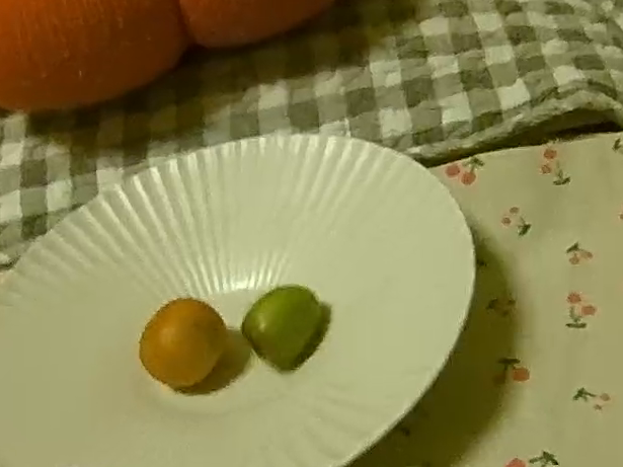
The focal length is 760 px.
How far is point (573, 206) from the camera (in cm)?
31.6
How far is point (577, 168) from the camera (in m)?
0.321
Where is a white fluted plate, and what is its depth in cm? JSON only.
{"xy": [345, 218], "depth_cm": 32.6}
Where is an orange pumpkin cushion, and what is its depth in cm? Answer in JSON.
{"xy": [65, 2], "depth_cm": 35.5}
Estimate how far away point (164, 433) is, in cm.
29.1
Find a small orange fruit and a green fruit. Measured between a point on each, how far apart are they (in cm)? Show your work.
Small orange fruit: pixel (182, 340), depth ≈ 29.7 cm
Green fruit: pixel (284, 327), depth ≈ 29.7 cm
Gap in the image plane ≈ 4.0 cm
Depth gap = 29.7 − 29.7 = 0.0 cm
Total distance = √(gap in the image plane² + depth gap²) = √(4.0² + 0.0²) = 4.0 cm
